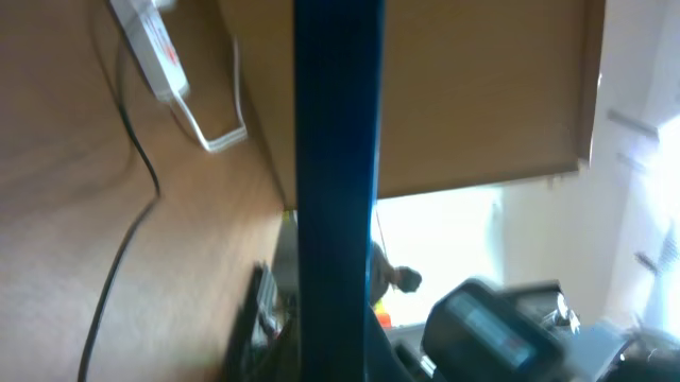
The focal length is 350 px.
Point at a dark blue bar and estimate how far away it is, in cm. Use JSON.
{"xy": [338, 24], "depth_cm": 5.1}
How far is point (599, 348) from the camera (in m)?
0.12
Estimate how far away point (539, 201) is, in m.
2.74
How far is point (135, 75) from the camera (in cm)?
40.0
